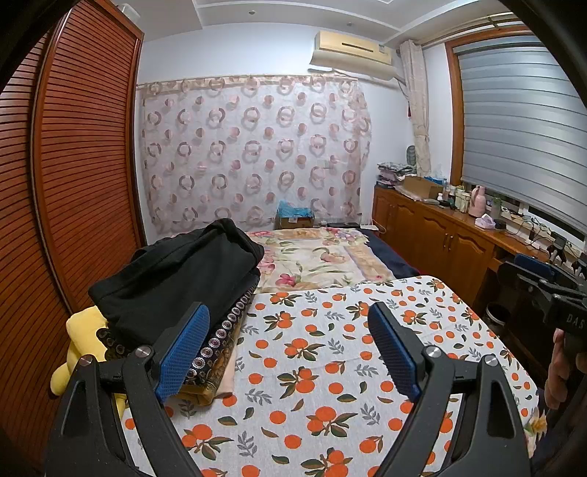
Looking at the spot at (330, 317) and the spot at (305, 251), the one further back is the spot at (305, 251).
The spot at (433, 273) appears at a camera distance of 1.41 m.
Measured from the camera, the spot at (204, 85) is 1.51 m away.
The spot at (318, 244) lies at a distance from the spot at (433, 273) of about 0.90 m.
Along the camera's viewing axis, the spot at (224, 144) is 1.77 m out.
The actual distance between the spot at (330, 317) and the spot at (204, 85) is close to 2.06 m.
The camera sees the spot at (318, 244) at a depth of 1.31 m.
